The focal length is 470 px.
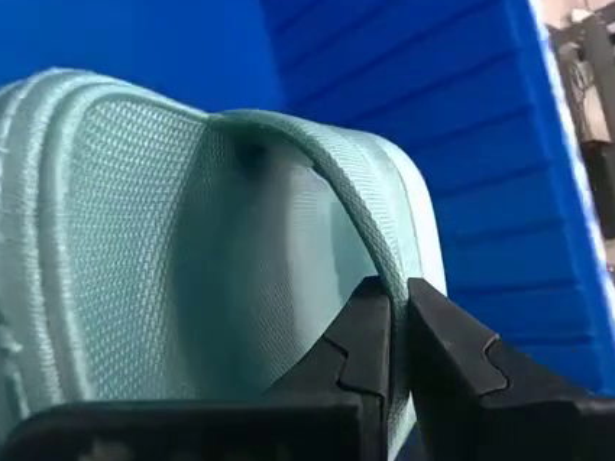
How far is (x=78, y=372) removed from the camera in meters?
0.095

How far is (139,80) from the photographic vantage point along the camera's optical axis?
0.302 metres

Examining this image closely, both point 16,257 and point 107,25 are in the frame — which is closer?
point 16,257

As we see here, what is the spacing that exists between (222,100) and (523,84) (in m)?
0.201

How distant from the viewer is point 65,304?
0.095m

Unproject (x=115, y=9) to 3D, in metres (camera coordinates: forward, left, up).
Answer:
(0.301, 0.118, 0.137)

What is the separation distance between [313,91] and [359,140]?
239mm

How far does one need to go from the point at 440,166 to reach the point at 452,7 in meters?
0.090

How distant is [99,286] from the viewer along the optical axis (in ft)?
0.355

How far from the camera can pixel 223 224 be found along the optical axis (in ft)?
0.444

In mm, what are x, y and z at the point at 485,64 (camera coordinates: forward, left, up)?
(247, -98, 92)

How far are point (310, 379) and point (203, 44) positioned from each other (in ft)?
1.053

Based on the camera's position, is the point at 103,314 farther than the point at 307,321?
No

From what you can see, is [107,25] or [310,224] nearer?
[310,224]

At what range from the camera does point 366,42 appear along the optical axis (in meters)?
0.301

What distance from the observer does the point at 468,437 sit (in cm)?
5.9

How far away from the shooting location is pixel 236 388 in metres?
0.134

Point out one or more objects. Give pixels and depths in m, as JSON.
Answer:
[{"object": "green slide", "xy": [117, 249], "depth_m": 0.113}]
